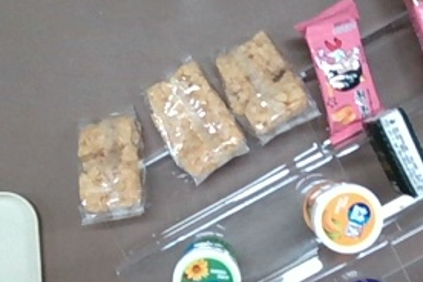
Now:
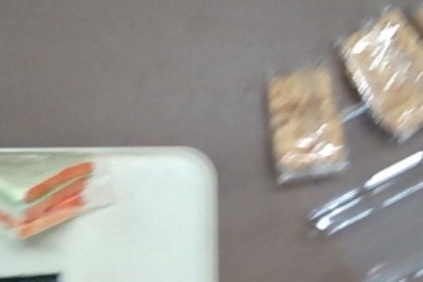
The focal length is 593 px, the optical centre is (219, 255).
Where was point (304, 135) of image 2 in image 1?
[104, 181]
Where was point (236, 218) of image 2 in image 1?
[62, 254]
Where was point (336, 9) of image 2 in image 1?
[144, 60]
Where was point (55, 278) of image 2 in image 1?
out of view
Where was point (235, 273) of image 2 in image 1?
out of view
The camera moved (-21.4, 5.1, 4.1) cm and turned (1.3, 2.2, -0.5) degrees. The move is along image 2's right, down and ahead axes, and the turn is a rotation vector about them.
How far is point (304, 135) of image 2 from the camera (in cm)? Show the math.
Match in image 1: (104, 181)
Lens distortion: small
With the camera's turn undone = (104, 181) rotated by (-1.3, -2.2, 0.5) degrees = (81, 193)
Shift in x = 81 - 304 = -223 px
Pixels from centre = 81 - 219 = -138 px
Depth = (focal length × move right - pixels from centre × move ahead) / shift = (593 × (-21.4) - (-138) × 4.1) / (-223) = (-12690.2 - (-565.8)) / (-223) = -12124.4 / (-223) = 54.4 cm
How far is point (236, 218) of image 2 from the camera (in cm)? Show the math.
Match in image 1: (62, 254)
Lens distortion: small
With the camera's turn undone = (62, 254) rotated by (-1.3, -2.2, 0.5) degrees = (37, 266)
Shift in x = 37 - 236 = -199 px
Pixels from centre = 37 - 219 = -182 px
Depth = (focal length × move right - pixels from centre × move ahead) / shift = (593 × (-21.4) - (-182) × 4.1) / (-199) = (-12690.2 - (-746.2)) / (-199) = -11944 / (-199) = 60.0 cm
